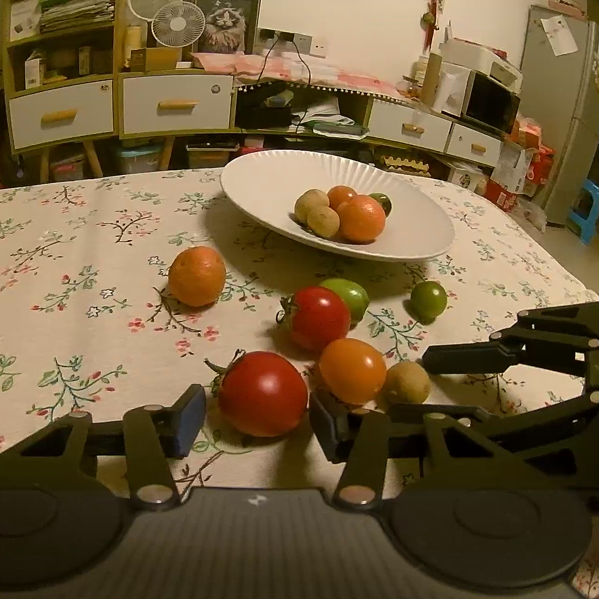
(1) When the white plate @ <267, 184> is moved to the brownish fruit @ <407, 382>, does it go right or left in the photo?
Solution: Right
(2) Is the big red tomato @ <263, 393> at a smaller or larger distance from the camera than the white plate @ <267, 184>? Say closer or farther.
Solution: Closer
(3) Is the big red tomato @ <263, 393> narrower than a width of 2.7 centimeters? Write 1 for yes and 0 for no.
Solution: 0
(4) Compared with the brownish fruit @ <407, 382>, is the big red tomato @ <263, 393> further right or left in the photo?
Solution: Left
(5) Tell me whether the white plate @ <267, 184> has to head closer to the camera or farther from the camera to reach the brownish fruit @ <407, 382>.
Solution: Closer
